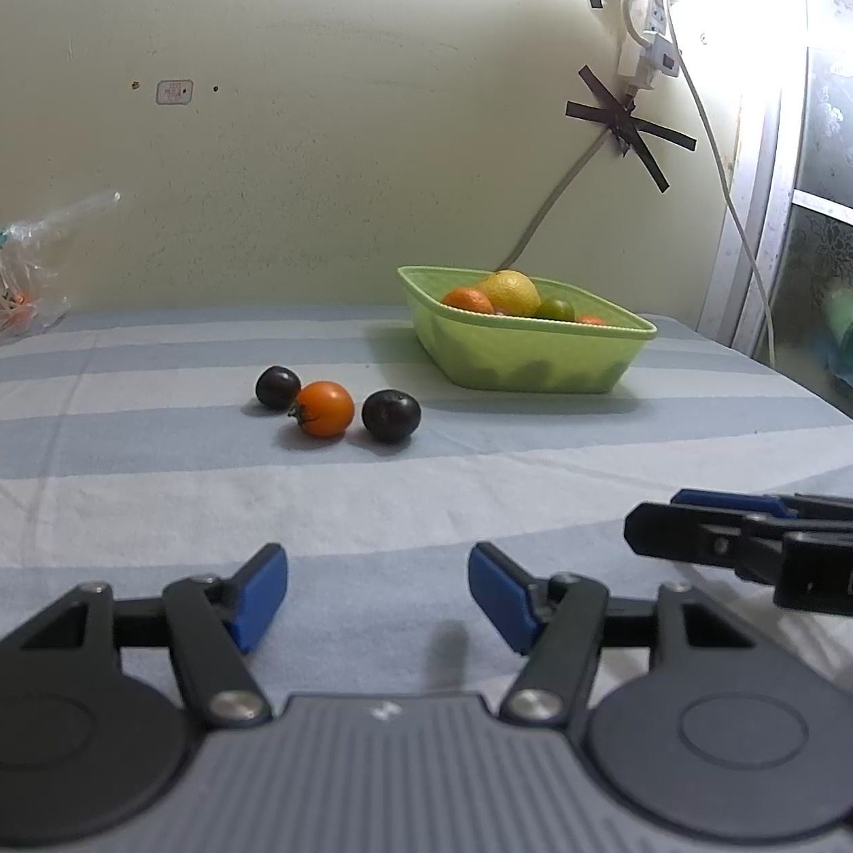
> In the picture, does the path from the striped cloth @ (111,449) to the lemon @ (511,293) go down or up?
up
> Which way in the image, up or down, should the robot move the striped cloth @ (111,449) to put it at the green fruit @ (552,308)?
up
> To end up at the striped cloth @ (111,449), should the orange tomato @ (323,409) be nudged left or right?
left
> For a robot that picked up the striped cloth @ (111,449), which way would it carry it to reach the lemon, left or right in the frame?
right
